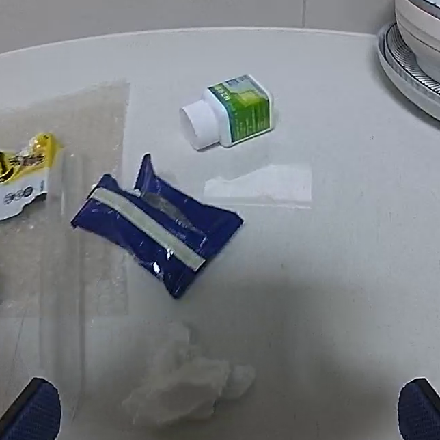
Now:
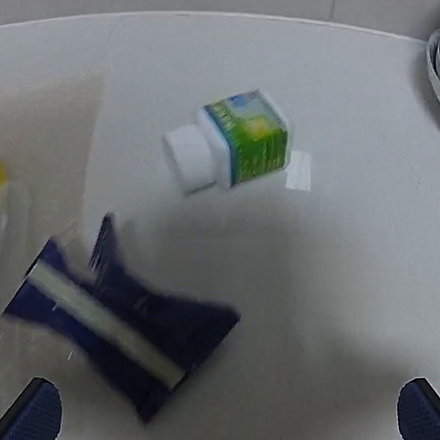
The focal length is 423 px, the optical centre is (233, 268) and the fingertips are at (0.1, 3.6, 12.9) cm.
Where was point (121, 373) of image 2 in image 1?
[159, 263]
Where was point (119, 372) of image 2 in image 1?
[157, 263]
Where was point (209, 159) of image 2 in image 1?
[215, 123]
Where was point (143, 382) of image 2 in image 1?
[175, 266]
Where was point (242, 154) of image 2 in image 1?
[237, 117]
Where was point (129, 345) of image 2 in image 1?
[165, 240]
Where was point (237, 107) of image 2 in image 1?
[232, 86]
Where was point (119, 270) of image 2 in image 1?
[157, 185]
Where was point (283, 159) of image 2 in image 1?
[268, 123]
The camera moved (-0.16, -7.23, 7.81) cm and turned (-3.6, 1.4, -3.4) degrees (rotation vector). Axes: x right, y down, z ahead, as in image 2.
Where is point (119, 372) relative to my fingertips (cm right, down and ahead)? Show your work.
Match in image 1: (157, 263)
Lens distortion: small
Without the rotation = (157, 263) rotated by (3.6, -1.4, 3.4) degrees = (147, 231)
Disparity in y = 231 - 372 = -141 px
Pixels from centre = 231 - 268 = -37 px
Depth = (focal length * move down - pixels from centre * move ahead) / disparity = (423 * (-7.23) - (-37) * 7.81) / (-141) = (-3058.29 - (-288.97)) / (-141) = -2769.32 / (-141) = 19.6 cm
Right of the camera: about -5.5 cm
Down from the camera: about 5.1 cm
Offset = (right, down, depth) - fingertips = (-5.5, 5.1, 19.6) - (0.1, 3.6, 12.9) = (-5.6, 1.5, 6.7) cm
If I closed now, would that point be between the fingertips? no
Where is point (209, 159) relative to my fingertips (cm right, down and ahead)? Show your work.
Match in image 1: (215, 123)
Lens distortion: too large to triangulate
Estimated depth: about 21.8 cm
Right of the camera = (x - centre x) * depth / focal length = (209 - 233) * 21.8 / 423 = -1.2 cm
Down from the camera = (y - centre y) * depth / focal length = (159 - 268) * 21.8 / 423 = -5.6 cm
Offset = (right, down, depth) - fingertips = (-1.2, -5.6, 21.8) - (0.1, 3.6, 12.9) = (-1.3, -9.2, 8.9) cm
If I closed now, would that point be between the fingertips? no
